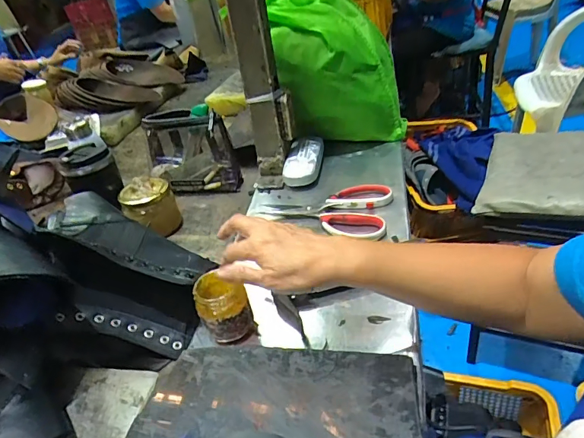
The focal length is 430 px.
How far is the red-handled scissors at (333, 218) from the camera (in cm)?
67.4
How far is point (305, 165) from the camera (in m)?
0.775
